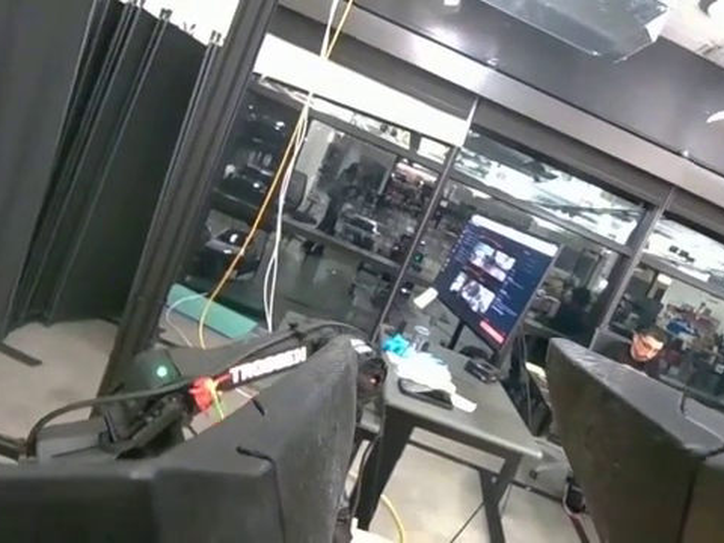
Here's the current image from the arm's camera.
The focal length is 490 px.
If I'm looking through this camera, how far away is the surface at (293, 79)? Roughly 141.0 inches
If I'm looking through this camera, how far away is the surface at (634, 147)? Roughly 128.7 inches
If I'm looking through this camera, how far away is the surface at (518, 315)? Roughly 47.0 inches
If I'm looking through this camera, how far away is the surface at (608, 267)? Roughly 139.3 inches
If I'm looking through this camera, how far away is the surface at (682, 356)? Roughly 136.5 inches
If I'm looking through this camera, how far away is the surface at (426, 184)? Roughly 141.6 inches
